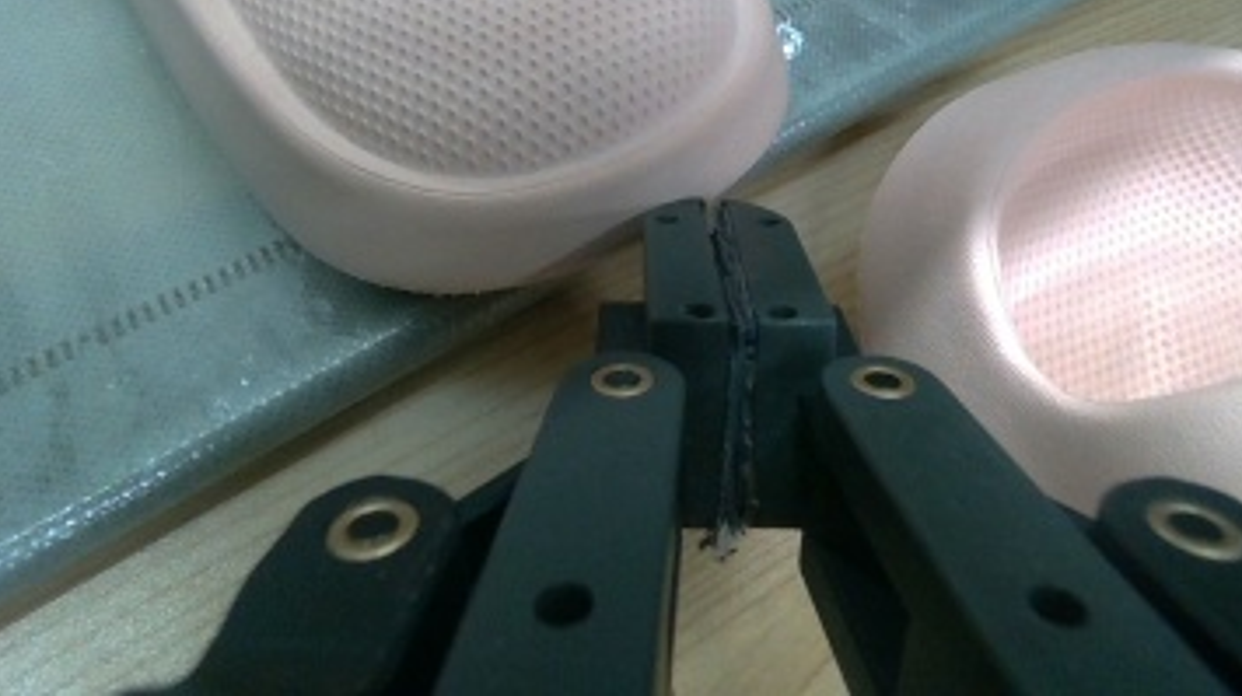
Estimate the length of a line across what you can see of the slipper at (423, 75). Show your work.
Physical span ~ 9.0 cm
Edges: (173, 75), (785, 75)
Apparent span = 785 - 173 = 612 px
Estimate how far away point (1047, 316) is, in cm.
10.6
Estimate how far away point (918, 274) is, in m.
0.101
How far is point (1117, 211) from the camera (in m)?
0.113
